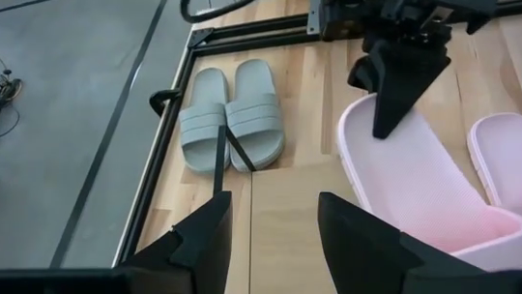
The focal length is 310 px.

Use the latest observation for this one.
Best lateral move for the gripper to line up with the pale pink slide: right.
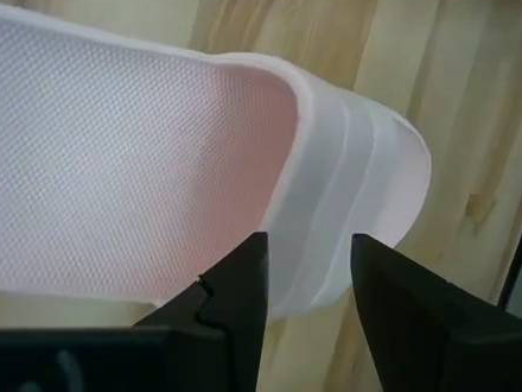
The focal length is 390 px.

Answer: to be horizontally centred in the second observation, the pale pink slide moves right.
